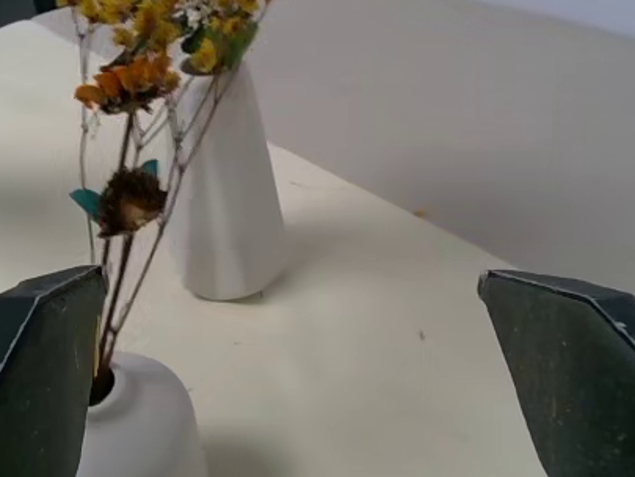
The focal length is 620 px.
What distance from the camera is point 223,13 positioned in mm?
198

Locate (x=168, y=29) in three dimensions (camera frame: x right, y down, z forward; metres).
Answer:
(-0.048, -0.067, 0.193)

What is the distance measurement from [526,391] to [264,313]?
28.6cm

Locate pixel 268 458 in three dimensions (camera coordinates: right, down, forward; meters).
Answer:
(-0.024, 0.106, 0.300)

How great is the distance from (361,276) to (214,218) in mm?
110

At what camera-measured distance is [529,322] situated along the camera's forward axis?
0.310ft

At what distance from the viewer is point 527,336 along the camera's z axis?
95mm

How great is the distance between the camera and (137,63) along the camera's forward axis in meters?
0.20

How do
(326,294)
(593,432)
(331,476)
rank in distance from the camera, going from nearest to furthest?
1. (593,432)
2. (331,476)
3. (326,294)

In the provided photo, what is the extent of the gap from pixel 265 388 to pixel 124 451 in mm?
130

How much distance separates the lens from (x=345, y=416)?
0.32 m

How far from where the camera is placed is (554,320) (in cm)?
8.7

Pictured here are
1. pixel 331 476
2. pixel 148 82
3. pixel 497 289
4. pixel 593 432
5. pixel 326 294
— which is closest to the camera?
pixel 593 432

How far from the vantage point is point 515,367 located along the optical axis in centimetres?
10.0

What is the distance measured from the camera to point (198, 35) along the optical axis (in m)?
0.20

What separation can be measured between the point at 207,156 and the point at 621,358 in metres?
0.27

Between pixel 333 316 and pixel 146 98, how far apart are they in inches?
8.07

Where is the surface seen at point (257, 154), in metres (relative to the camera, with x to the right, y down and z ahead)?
(-0.033, -0.046, 0.336)

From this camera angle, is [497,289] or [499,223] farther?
[499,223]

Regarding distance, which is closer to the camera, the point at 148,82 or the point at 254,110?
the point at 148,82

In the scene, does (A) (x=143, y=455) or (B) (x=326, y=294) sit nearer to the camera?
(A) (x=143, y=455)

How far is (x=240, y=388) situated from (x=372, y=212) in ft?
0.57

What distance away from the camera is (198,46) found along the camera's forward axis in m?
0.20
